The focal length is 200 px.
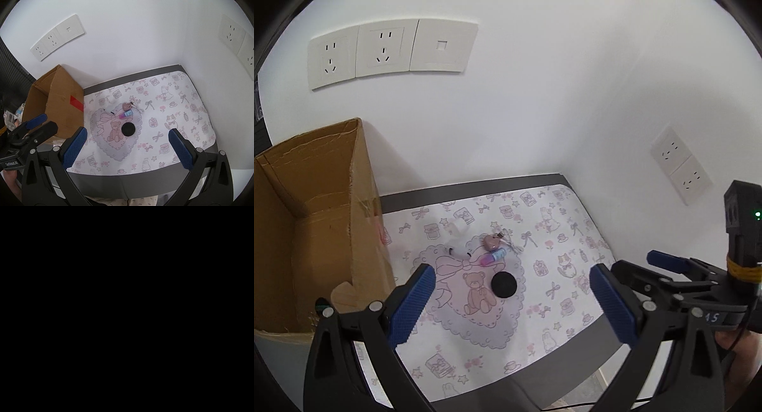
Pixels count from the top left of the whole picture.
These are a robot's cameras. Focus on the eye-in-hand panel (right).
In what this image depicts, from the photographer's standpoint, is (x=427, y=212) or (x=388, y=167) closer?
(x=388, y=167)

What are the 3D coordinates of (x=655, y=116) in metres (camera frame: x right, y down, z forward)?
(0.340, -0.226, 0.335)

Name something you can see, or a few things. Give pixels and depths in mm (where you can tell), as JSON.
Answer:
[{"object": "open cardboard box", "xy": [318, 222]}, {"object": "small pink-and-blue tube", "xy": [493, 256], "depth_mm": 391}, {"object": "black disc", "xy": [504, 284], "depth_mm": 374}, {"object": "white cord", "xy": [514, 247]}]

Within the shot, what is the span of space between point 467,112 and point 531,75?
13.9 cm

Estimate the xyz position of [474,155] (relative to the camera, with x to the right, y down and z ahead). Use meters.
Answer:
(-0.088, -0.125, 0.431)

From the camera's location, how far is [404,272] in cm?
32.4

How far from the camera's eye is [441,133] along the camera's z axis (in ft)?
1.116

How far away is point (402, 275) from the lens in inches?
12.54

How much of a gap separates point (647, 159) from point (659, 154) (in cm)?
3.7

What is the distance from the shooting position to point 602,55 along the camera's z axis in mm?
293

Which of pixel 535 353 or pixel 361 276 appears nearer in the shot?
pixel 361 276

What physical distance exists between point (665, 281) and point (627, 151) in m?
0.436

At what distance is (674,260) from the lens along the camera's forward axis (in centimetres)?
16.8

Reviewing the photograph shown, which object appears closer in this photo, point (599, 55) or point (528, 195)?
point (599, 55)

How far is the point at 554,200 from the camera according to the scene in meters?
0.573

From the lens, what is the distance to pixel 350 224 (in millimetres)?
133

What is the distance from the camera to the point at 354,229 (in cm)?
13.9

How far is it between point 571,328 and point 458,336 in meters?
0.242
